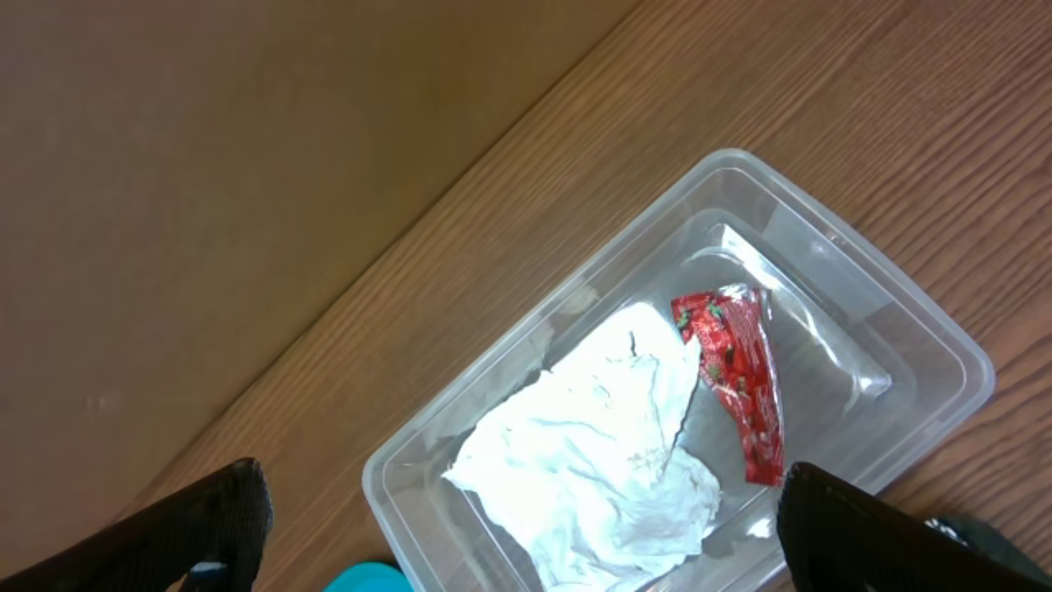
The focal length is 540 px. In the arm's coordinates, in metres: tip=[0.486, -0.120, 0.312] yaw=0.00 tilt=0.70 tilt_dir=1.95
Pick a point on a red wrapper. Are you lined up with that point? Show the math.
Red wrapper: at (720, 314)
Where the gripper would land if it went straight down: (648, 432)
Error right in the image ≈ 0.052 m
Error up in the image ≈ 0.079 m
Image right, in the arm's axes = (cos(yaw), sin(yaw)) = (cos(0.00), sin(0.00)) = (1.000, 0.000)
Image up, in the arm's axes = (-sin(yaw), cos(yaw)) = (0.000, 1.000)
Move = error right · image right + error up · image up = 0.052 · (1.000, 0.000) + 0.079 · (0.000, 1.000) = (0.052, 0.079) m
Goal = tip + move = (0.486, -0.120) + (0.052, 0.079) = (0.538, -0.041) m
Distance to move = √(0.052² + 0.079²) = 0.095 m
Lined up (within 0.02 m)? 0.095 ≥ 0.02, so no
